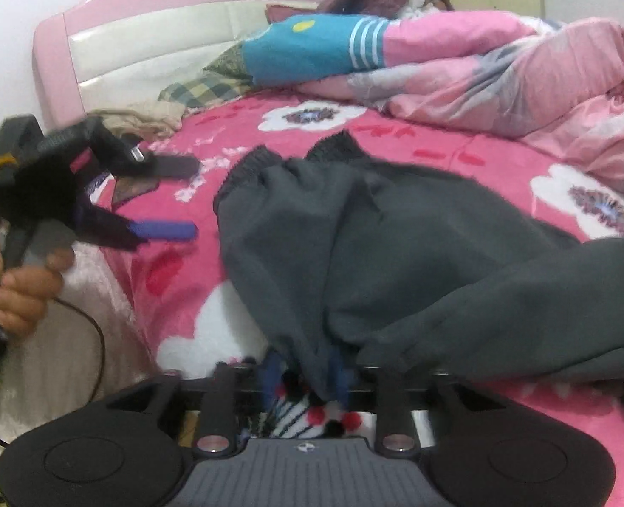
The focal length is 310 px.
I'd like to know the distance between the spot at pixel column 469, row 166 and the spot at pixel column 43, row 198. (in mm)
476 mm
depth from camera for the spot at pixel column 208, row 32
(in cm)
Depth: 95.7 cm.
